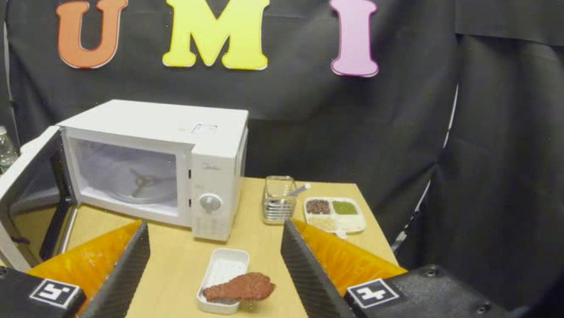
measured depth of the surface at <330, 224> (centimetres) = 70.0
the surface at <162, 203> distance from viewpoint (centimetres) = 63.0
distant one of the surface at <293, 145>, the surface at <257, 51> = surface at <293, 145>
which nearer the surface at <174, 1> or the surface at <233, 195> = surface at <233, 195>
distance from camera to the surface at <97, 72> (centimetres) = 78.2
the surface at <97, 72>–the surface at <257, 51> distance (centimetres) = 60.7
